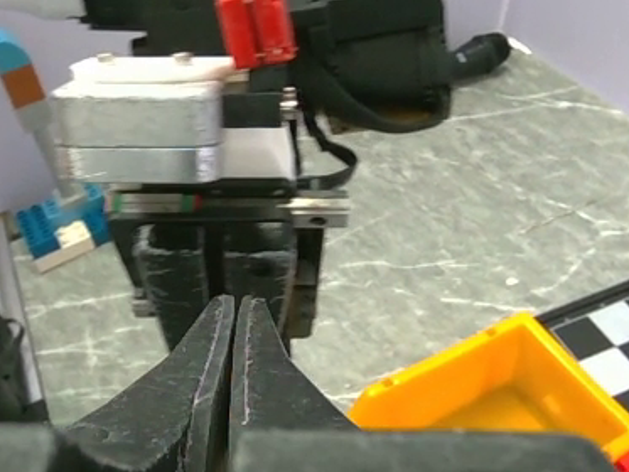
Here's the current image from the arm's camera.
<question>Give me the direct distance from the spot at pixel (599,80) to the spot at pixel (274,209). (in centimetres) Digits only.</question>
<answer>74</answer>
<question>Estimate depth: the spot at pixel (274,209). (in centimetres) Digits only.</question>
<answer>21</answer>
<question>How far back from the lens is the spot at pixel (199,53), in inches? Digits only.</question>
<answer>9</answer>
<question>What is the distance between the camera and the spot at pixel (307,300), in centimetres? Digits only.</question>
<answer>27</answer>
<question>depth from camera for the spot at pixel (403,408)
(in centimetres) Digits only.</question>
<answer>50</answer>
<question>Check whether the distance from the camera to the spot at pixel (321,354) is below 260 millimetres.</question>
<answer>nope</answer>
